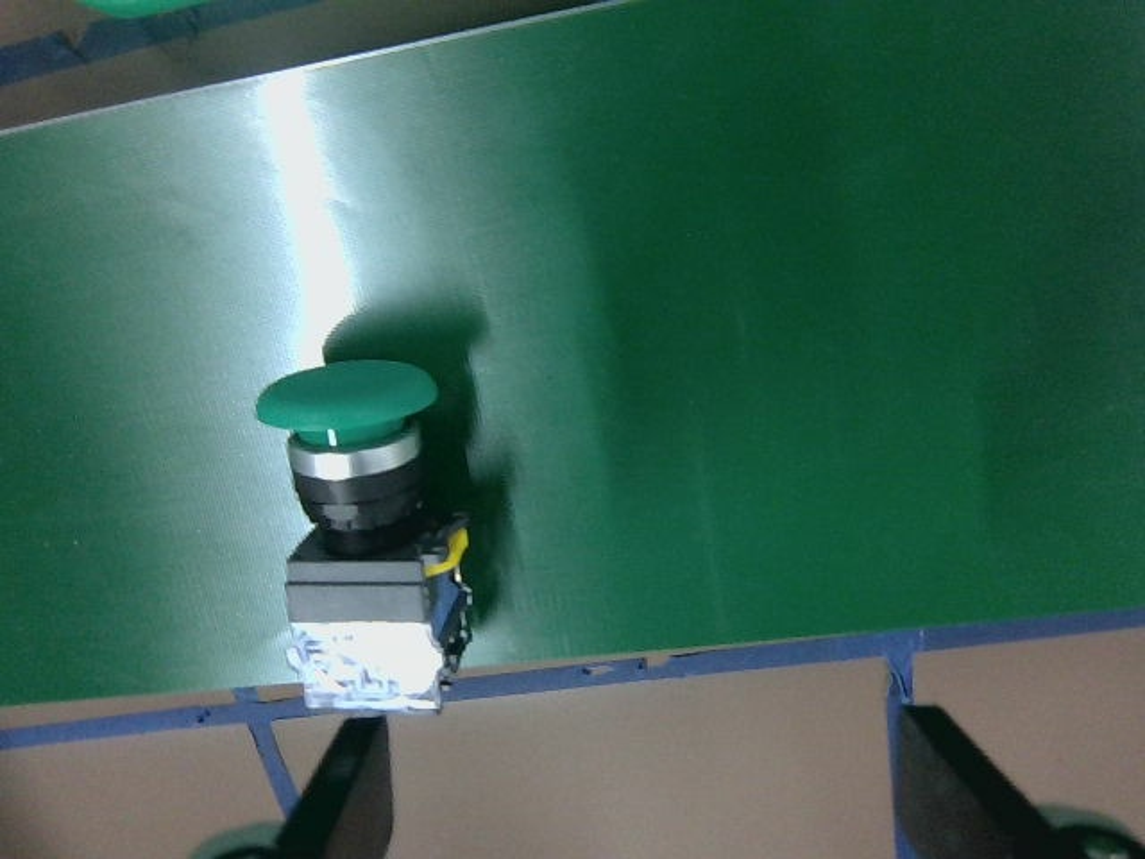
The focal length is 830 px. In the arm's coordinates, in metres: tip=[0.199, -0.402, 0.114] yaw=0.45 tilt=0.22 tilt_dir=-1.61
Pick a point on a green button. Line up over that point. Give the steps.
Green button: pixel (347, 403)
Spot straight below the gripper: (644, 597)
Error right in the picture ≈ -0.059 m
Error up in the picture ≈ 0.060 m
Picture right, in the arm's axes = (cos(yaw), sin(yaw)) = (cos(0.45), sin(0.45)) = (0.900, 0.435)
Picture up, in the arm's axes = (-sin(yaw), cos(yaw)) = (-0.435, 0.900)
Move = error right × picture right + error up × picture up = -0.059 × (0.900, 0.435) + 0.060 × (-0.435, 0.900) = (-0.079, 0.028) m
New position = tip + move = (0.199, -0.402) + (-0.079, 0.028) = (0.120, -0.374) m
Length of the move = √((-0.079)² + 0.028²) = 0.084 m
Lined up already (within 0.02 m)? 0.084 ≥ 0.02, so no
